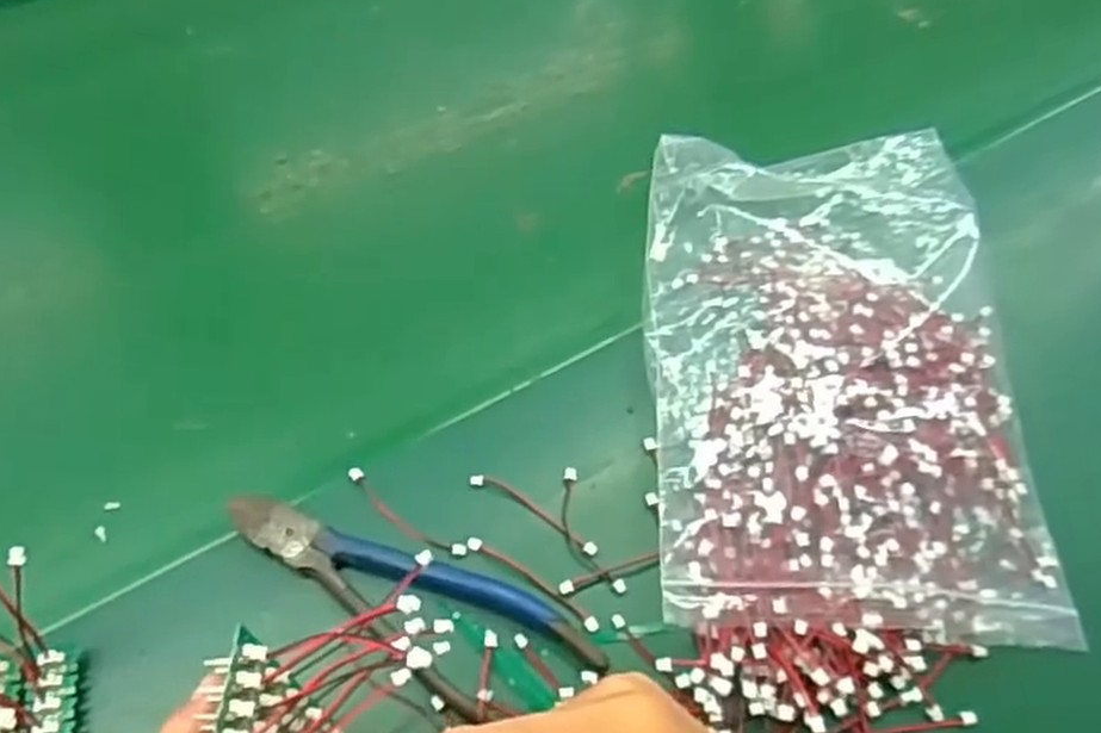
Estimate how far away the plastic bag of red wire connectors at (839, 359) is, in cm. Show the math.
Edge pixels: (934, 129), (934, 639)
Physical span ≈ 22.1 cm
Span in the image = 639 − 129 = 510 px
Focal length ≈ 930 px
Depth = focal length × physical span / span in the image = 930 × 22.1 / 510 = 40.3 cm
